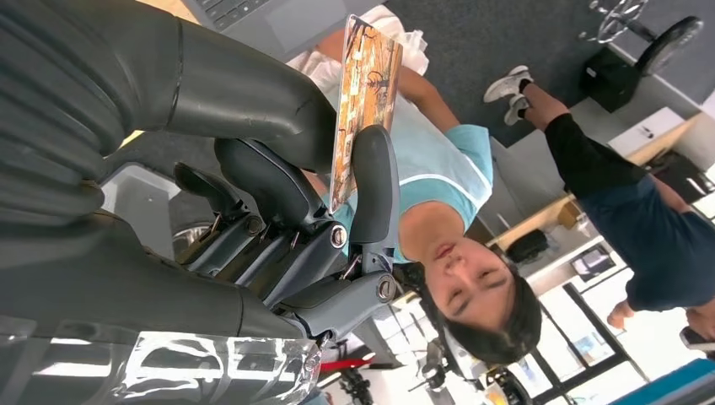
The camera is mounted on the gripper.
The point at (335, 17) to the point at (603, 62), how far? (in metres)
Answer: 2.58 m.
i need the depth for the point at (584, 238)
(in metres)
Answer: 2.52 m.
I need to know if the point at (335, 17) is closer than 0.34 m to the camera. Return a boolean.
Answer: False
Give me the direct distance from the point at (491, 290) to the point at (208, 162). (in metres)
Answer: 1.51 m.
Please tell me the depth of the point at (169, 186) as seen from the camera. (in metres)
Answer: 1.73 m.
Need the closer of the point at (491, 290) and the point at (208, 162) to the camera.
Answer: The point at (491, 290).
